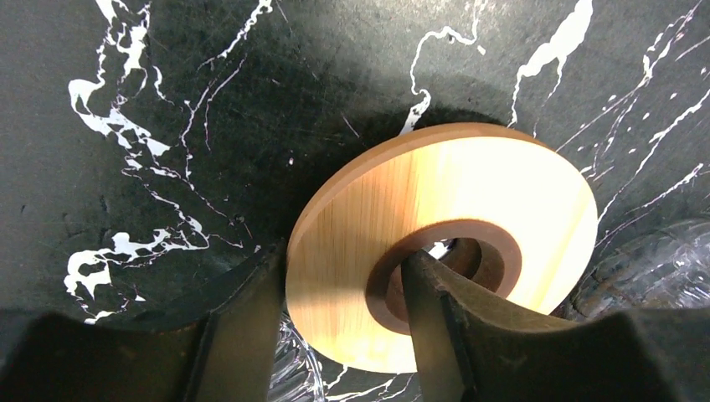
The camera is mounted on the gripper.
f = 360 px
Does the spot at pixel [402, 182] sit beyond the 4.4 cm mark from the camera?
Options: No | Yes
Yes
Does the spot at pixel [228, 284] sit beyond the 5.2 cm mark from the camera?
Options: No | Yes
Yes
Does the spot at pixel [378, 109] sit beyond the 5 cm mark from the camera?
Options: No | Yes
Yes
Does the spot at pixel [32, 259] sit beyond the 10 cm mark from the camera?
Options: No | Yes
Yes
